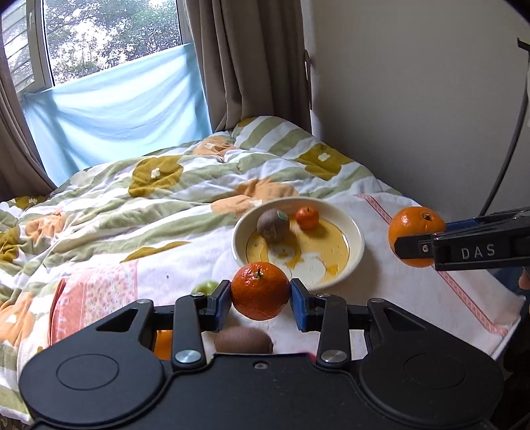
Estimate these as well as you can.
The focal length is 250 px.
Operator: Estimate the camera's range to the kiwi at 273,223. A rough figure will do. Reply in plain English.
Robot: Its depth is about 37 centimeters.
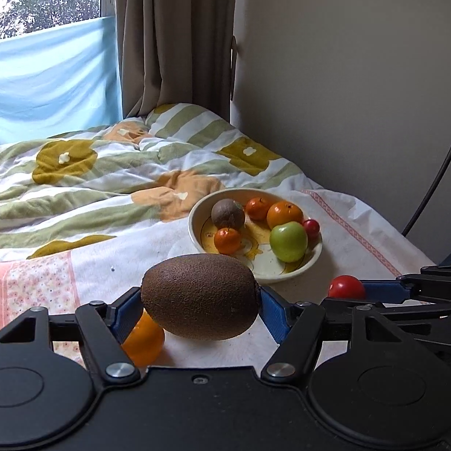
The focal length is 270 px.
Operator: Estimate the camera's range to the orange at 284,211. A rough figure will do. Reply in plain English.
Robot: Its depth is about 39 centimeters.
